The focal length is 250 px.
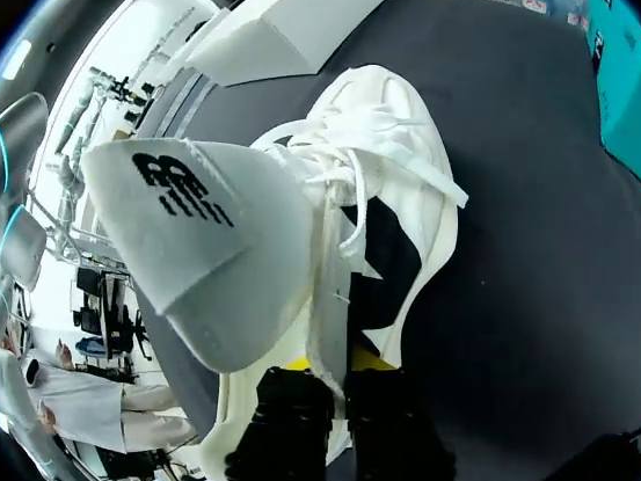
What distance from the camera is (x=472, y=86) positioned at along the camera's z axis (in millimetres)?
188

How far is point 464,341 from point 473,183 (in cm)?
13.3

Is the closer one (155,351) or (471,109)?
(471,109)

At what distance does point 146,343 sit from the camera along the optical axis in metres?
2.328

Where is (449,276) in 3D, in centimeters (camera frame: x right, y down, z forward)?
(10.3, 2.8, 17.4)

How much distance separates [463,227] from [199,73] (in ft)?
4.017

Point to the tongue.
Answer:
[213, 261]

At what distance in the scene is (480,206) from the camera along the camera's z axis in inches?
6.68

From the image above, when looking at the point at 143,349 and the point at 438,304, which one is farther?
the point at 143,349

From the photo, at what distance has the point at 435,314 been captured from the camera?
0.570ft

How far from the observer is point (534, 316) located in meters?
0.126

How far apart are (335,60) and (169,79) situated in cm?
218.0

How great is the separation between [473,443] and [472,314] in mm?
122

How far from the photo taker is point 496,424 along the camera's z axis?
0.382 ft

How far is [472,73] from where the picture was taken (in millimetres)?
190

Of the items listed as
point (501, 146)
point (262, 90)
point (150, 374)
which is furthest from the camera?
point (150, 374)

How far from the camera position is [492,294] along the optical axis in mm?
151

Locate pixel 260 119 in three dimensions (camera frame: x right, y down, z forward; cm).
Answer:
(-10.5, -20.5, 37.1)
